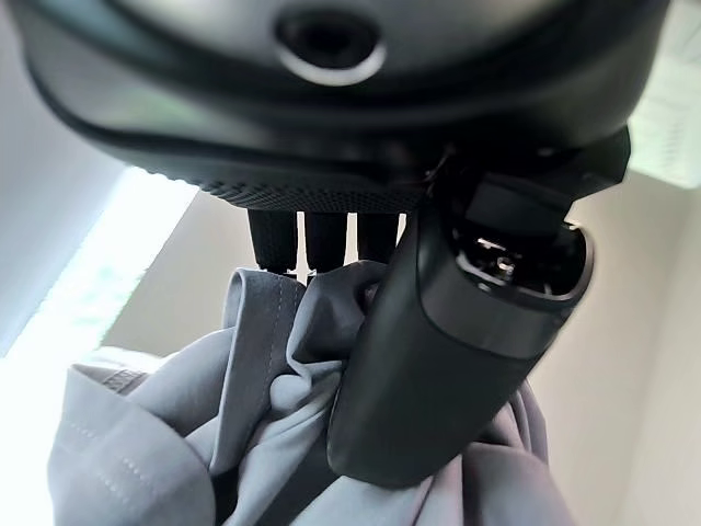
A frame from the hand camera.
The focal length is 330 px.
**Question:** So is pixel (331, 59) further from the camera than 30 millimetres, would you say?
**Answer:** yes

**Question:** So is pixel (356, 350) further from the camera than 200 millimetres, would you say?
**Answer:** no

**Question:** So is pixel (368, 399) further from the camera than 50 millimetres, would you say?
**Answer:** yes

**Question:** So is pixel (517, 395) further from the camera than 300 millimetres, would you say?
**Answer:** no

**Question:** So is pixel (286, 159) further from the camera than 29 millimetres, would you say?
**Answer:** yes

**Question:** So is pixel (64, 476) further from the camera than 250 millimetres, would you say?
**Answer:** no

